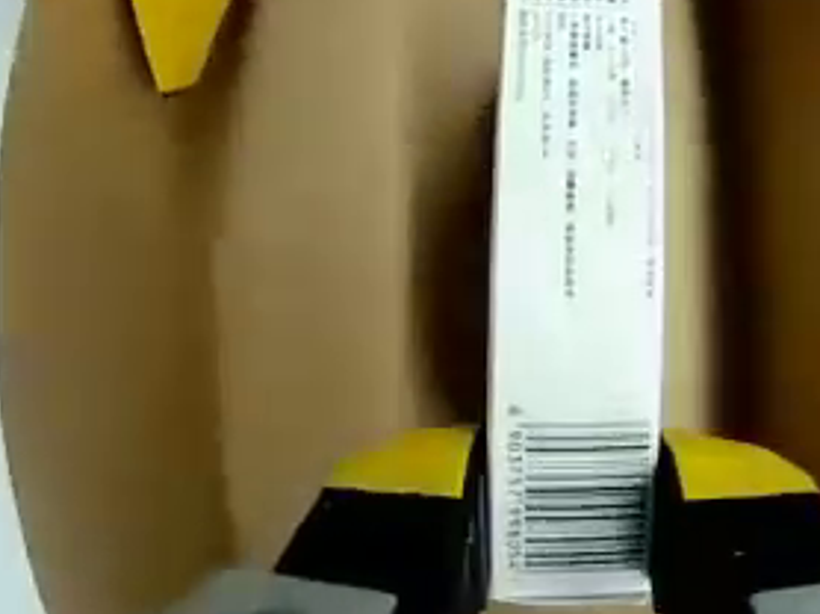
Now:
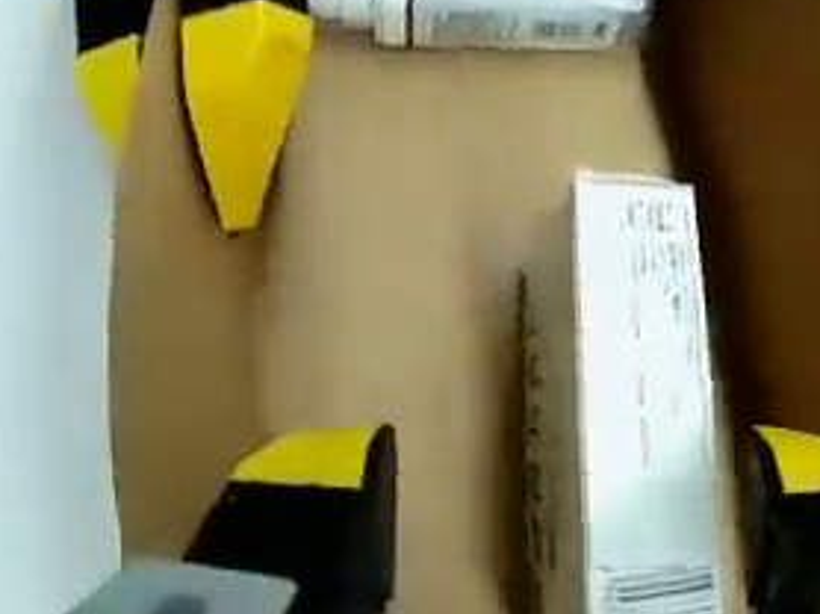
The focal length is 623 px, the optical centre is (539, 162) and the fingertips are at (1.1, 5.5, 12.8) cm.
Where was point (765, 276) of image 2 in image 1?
[793, 191]
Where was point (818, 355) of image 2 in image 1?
out of view
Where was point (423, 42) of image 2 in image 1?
out of view
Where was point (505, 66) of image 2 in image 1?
out of view
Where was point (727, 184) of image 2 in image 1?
[768, 86]
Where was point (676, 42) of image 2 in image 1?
out of view
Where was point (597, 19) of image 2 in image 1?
out of view
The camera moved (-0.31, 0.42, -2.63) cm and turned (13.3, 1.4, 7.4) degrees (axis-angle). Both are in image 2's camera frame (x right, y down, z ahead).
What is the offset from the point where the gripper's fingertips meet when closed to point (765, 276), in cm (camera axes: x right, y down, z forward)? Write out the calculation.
Same point in image 1: (793, 191)
Lens distortion: too large to triangulate
Estimated depth ≈ 17.2 cm
Right of the camera ≈ 6.6 cm
Down from the camera ≈ 3.3 cm
Offset = (right, down, depth) - fingertips = (6.6, 3.3, 17.2) - (1.1, 5.5, 12.8) = (5.5, -2.2, 4.4) cm
Between the fingers? no
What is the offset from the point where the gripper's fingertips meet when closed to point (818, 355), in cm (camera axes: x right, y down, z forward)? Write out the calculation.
Same point in image 1: out of view, so can't triangulate
Estimated depth ≈ 14.9 cm
Right of the camera ≈ 7.5 cm
Down from the camera ≈ 5.2 cm
Offset = (right, down, depth) - fingertips = (7.5, 5.2, 14.9) - (1.1, 5.5, 12.8) = (6.4, -0.3, 2.1) cm
Between the fingers? no
